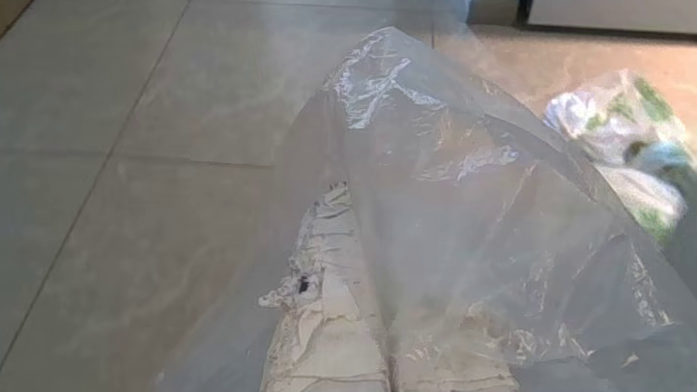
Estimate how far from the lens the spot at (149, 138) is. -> Roughly 1199 millimeters.
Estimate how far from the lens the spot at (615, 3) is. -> Roughly 1454 millimeters.
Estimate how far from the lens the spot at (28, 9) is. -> Roughly 1556 millimeters.
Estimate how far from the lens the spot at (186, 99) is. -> Roughly 1293 millimeters.
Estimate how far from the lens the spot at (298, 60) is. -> Roughly 1407 millimeters.
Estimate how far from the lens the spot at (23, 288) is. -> Roughly 926 millimeters.
